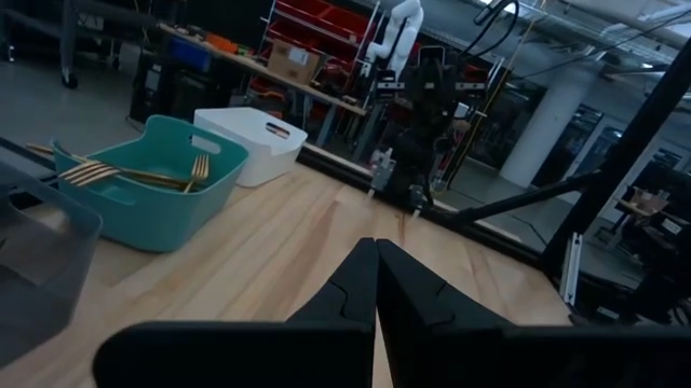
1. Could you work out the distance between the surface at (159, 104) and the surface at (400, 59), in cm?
I'd say 191.9 centimetres.
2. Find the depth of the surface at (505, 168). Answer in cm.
It's 508.2 centimetres away.
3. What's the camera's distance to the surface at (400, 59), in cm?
Maybe 244.7 centimetres.
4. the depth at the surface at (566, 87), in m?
Its depth is about 4.638 metres.
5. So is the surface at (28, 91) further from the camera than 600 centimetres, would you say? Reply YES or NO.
NO.
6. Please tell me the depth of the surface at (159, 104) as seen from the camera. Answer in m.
Around 2.781 metres.
